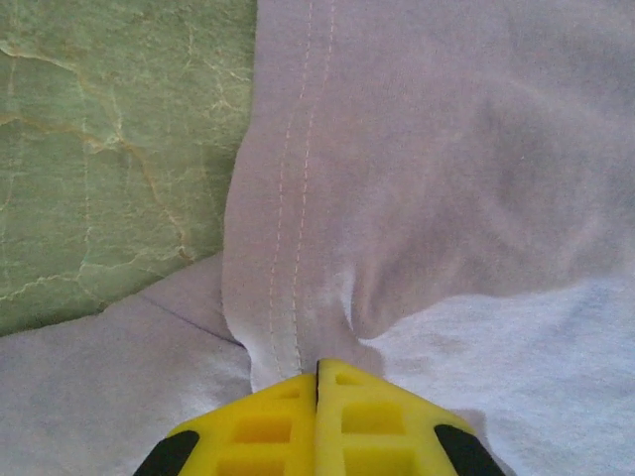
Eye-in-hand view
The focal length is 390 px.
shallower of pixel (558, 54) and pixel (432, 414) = Pixel (432, 414).
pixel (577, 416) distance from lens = 139 mm.
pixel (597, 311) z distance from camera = 129 mm.
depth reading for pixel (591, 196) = 122 mm.
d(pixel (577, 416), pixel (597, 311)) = 41 mm.
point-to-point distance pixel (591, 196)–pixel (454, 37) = 66 mm.
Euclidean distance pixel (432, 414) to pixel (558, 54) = 115 mm.
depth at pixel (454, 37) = 114 mm.
